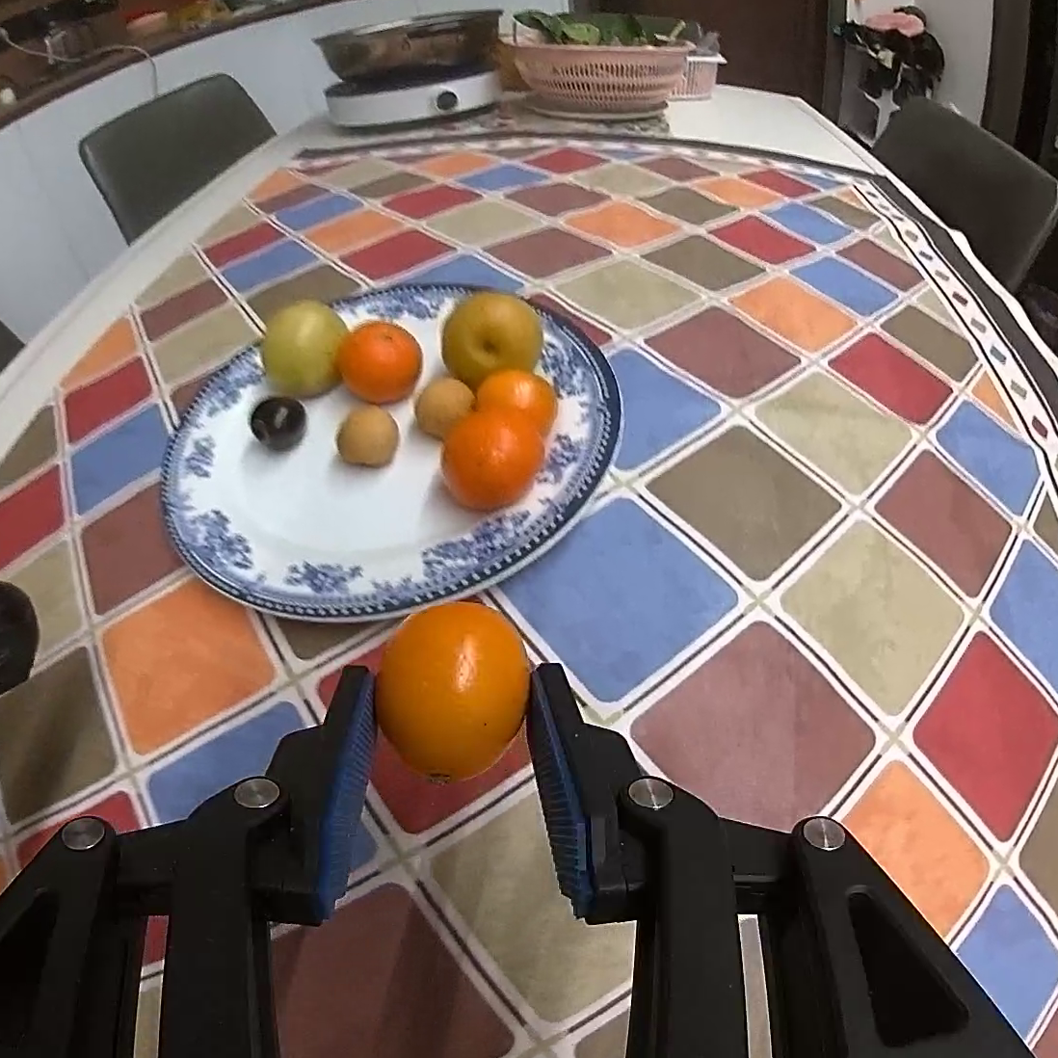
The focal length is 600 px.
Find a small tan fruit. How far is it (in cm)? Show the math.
Pixel: (370, 435)
Edges: (337, 436), (398, 436)
Span in the image = 398 - 337 = 61 px
Actual span ≈ 2.6 cm
Depth = focal length · actual span / span in the image = 600 · 2.6 / 61 = 25.6 cm
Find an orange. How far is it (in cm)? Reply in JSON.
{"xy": [450, 703], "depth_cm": 10.8}
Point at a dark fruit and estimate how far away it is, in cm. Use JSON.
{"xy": [278, 421], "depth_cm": 26.4}
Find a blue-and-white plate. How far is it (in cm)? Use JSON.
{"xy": [305, 534], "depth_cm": 24.3}
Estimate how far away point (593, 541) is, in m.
0.226
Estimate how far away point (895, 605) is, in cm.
18.6
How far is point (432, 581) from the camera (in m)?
0.209
